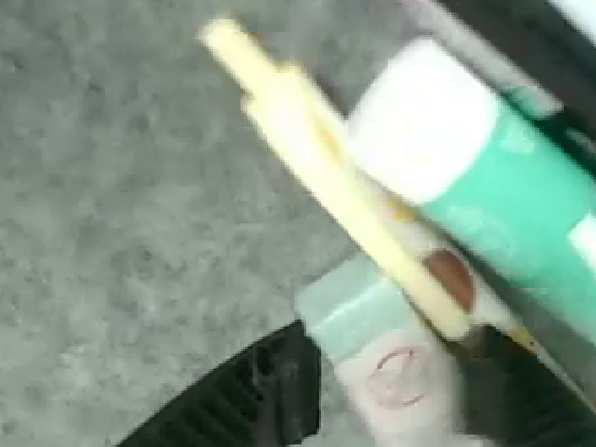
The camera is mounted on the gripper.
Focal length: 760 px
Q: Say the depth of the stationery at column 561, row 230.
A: 93 mm.
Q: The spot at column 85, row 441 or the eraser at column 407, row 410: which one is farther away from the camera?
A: The spot at column 85, row 441.
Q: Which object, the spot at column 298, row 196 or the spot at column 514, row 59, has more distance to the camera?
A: The spot at column 298, row 196.
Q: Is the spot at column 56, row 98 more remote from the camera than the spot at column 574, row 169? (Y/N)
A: Y.
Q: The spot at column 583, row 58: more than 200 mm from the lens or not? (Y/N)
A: N.
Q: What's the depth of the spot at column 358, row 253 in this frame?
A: 122 mm.
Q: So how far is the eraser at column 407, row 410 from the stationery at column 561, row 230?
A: 40 mm.
